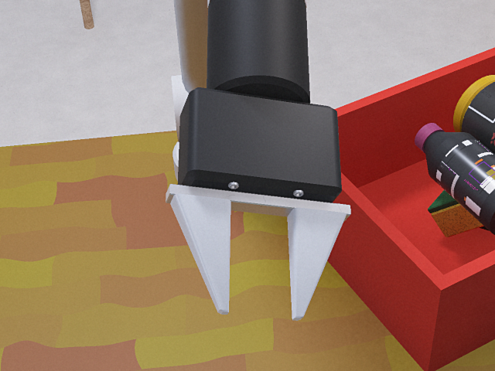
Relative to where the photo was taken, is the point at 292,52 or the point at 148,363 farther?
the point at 148,363

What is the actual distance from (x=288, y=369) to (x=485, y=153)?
0.920 ft

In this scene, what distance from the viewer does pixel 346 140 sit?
972mm

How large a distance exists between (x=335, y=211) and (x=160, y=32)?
2.110m

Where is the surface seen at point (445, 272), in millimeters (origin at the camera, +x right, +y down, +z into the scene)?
(207, 91, 930)

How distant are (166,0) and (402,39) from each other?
2.319 ft

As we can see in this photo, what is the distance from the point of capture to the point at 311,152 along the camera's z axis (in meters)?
0.461

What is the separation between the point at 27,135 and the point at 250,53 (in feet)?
5.891

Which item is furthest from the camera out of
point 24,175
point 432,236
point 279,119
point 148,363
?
point 24,175

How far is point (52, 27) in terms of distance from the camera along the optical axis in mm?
2545

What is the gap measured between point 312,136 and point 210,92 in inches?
2.26

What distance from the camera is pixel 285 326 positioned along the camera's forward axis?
2.915 ft

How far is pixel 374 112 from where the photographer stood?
3.177 ft

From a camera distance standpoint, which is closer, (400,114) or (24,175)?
(400,114)

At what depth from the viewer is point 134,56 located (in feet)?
7.941

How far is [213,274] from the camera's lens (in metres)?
0.430

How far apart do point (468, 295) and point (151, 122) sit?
1496 mm

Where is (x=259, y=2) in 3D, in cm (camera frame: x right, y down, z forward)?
(0.6, -9.9, 48.2)

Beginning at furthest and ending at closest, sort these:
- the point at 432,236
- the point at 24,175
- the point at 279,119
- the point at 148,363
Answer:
1. the point at 24,175
2. the point at 432,236
3. the point at 148,363
4. the point at 279,119

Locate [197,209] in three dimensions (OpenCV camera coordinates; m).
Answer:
(-0.025, 0.012, 0.440)

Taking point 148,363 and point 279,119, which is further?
point 148,363

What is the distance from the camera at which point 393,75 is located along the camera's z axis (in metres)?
2.308

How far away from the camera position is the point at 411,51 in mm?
2386
